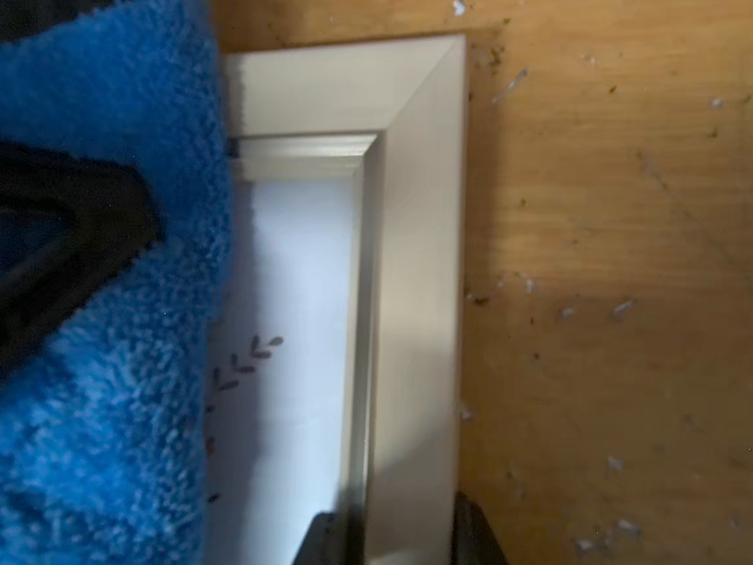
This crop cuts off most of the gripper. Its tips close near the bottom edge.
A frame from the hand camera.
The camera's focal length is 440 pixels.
Up or down relative to the camera picture to get the arm pointing at the cloth at (51, 371)? Up
Find the left/right offset of the cloth at (51, 371) relative to the tips of the gripper. [inches] Left: 2.4 in
